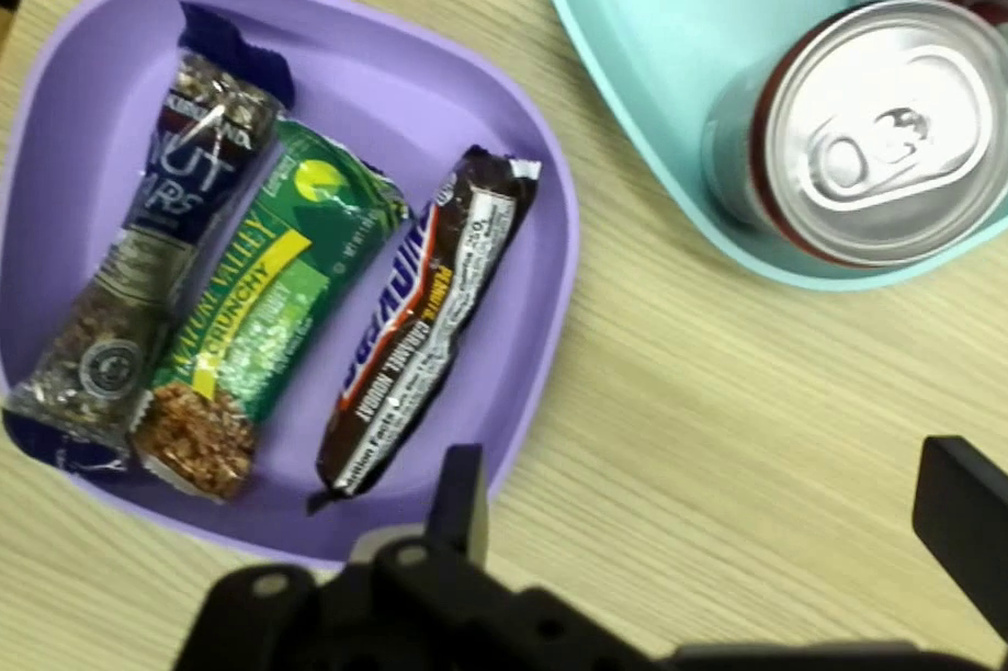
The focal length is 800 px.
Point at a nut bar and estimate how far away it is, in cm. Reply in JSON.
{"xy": [137, 258], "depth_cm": 25.8}
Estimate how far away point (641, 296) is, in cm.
28.5
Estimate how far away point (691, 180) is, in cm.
26.2
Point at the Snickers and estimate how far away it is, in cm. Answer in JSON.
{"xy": [425, 326], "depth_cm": 26.2}
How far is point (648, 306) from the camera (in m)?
0.285
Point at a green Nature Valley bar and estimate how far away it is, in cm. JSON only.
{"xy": [265, 308], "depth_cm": 26.2}
